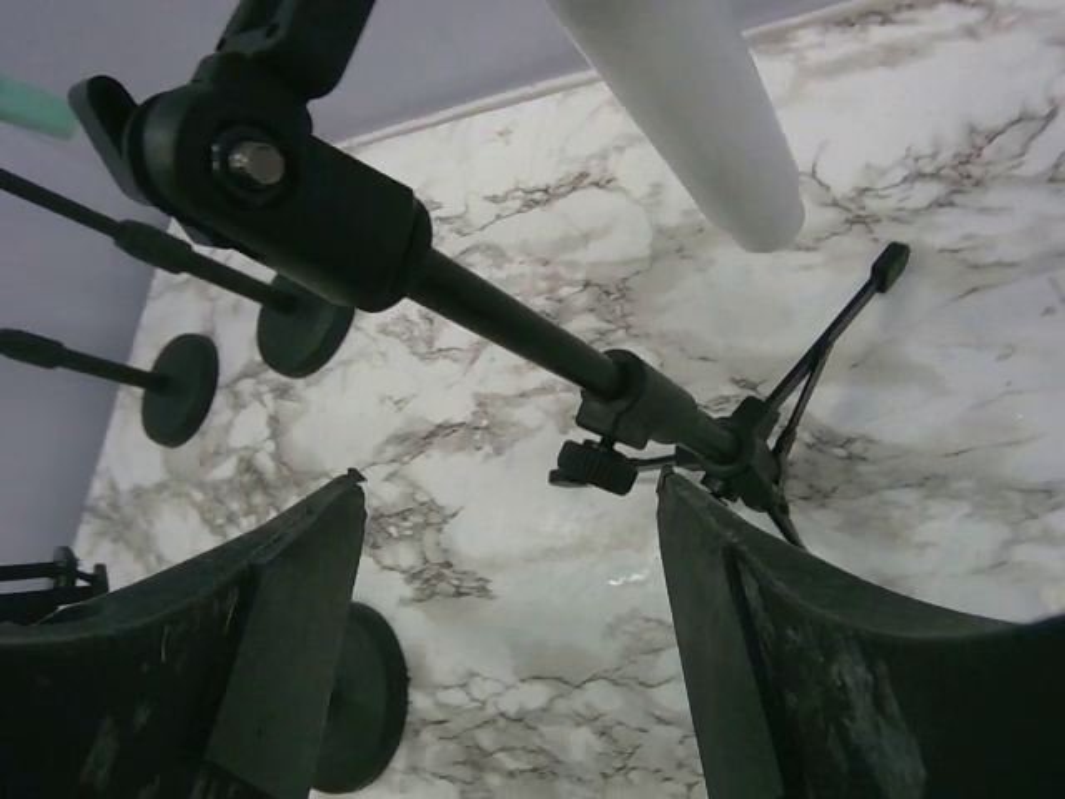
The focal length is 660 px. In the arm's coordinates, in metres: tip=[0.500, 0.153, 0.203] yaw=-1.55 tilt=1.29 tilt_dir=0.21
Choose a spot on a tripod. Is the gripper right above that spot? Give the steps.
Tripod: pixel (220, 150)
Where the gripper would land: (751, 564)
Error right in the picture ≈ 0.019 m (as if seen from straight overhead; perspective puts the point's pixel left of the landing spot)
Error up in the picture ≈ 0.023 m
Picture right, in the arm's axes = (cos(yaw), sin(yaw)) = (cos(-1.55), sin(-1.55)) = (0.021, -1.000)
Picture up, in the arm's axes = (-sin(yaw), cos(yaw)) = (1.000, 0.021)
Move = error right * picture right + error up * picture up = 0.019 * (0.021, -1.000) + 0.023 * (1.000, 0.021) = (0.023, -0.019) m
Goal = tip + move = (0.500, 0.153) + (0.023, -0.019) = (0.523, 0.134) m
Distance to move = sqrt(0.023^2 + (-0.019)^2) = 0.030 m
Lined up (within 0.02 m)? 0.030 >= 0.02, so no
